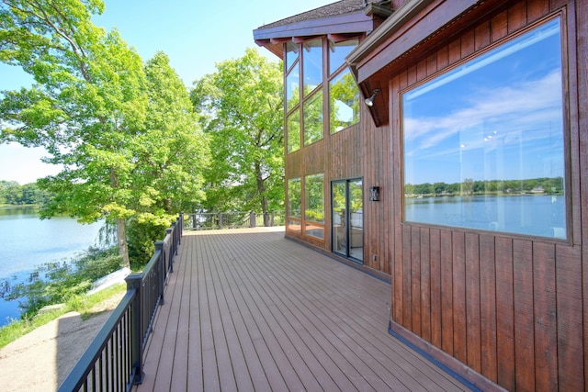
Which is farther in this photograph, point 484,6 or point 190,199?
point 190,199

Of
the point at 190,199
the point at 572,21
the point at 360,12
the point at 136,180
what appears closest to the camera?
the point at 572,21

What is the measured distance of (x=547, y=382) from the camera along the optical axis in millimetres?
1624

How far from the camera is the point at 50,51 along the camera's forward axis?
10.4 meters

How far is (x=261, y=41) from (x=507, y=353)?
9.73 metres

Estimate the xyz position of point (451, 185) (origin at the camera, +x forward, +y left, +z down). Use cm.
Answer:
(234, -136, -9)

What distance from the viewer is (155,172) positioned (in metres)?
12.3

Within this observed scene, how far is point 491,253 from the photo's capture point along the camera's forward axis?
193 cm

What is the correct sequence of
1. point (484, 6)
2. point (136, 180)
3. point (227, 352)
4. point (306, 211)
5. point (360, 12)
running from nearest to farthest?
point (484, 6) → point (227, 352) → point (360, 12) → point (306, 211) → point (136, 180)

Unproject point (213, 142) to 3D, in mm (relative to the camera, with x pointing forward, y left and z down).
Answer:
(15156, 4502, -2984)

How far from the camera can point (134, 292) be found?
7.26 ft

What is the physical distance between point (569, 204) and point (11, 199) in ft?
164

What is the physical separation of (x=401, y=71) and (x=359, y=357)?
2.80 meters

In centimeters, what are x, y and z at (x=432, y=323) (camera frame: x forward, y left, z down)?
(244, -125, 115)

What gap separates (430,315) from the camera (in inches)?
96.4

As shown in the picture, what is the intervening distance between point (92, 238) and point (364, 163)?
25.5 metres

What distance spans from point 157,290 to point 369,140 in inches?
168

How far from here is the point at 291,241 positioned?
875 centimetres

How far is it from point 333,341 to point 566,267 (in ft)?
6.49

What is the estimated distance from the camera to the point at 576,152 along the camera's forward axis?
1493mm

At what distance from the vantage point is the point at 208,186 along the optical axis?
1638cm
